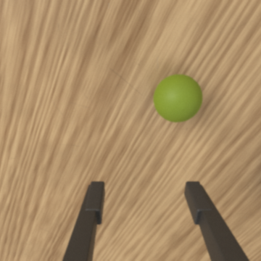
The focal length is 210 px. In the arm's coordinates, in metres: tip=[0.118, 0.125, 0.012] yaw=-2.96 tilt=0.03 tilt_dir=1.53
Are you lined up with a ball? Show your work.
Ball: pixel (177, 98)
Where the gripper would land: (136, 111)
Gap right in the image ≈ 0.028 m
Gap up in the image ≈ 0.027 m
Image right, in the arm's axes = (cos(yaw), sin(yaw)) = (cos(-2.96), sin(-2.96)) = (-0.984, -0.181)
Image up, in the arm's axes = (-sin(yaw), cos(yaw)) = (0.181, -0.984)
Move = gap right × image right + gap up × image up = 0.028 × (-0.984, -0.181) + 0.027 × (0.181, -0.984) = (-0.023, -0.032) m
Goal = tip + move = (0.118, 0.125) + (-0.023, -0.032) = (0.095, 0.093) m
Distance to move = √((-0.023)² + (-0.032)²) = 0.039 m
Lined up (within 0.02 m)? 0.039 ≥ 0.02, so no
